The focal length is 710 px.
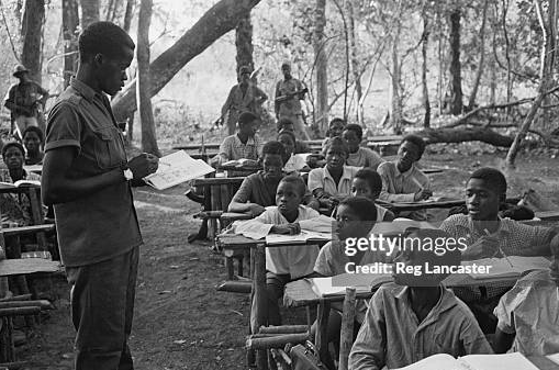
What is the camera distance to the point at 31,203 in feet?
21.3

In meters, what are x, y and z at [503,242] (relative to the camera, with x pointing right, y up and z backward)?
(1.35, -0.34, -4.30)

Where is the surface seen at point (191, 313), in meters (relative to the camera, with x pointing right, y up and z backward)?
(-0.70, -1.02, -5.65)

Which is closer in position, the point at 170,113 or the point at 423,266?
the point at 423,266

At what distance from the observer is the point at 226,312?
5.63m

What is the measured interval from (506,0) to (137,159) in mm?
11197

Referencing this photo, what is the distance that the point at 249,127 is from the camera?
825 cm

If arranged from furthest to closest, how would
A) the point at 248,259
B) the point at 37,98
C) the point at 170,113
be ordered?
the point at 170,113 > the point at 37,98 > the point at 248,259

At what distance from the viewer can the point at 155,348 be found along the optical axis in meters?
4.98

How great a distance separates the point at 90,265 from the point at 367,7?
13811 mm

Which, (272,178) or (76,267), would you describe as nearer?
(76,267)

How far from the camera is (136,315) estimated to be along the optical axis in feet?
18.5

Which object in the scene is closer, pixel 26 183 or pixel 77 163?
pixel 77 163

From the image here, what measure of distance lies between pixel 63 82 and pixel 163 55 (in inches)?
179

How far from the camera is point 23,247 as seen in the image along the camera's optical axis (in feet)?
20.4

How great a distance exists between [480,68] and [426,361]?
13.6 meters

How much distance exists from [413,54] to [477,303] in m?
14.8

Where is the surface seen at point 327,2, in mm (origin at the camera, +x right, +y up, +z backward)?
(1253, 4729, -18429)

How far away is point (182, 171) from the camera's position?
132 inches

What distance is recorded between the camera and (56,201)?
2.71 m

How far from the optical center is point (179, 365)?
469 cm

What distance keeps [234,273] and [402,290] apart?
12.7 feet

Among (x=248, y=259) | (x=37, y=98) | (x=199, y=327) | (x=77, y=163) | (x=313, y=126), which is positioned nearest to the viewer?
(x=77, y=163)
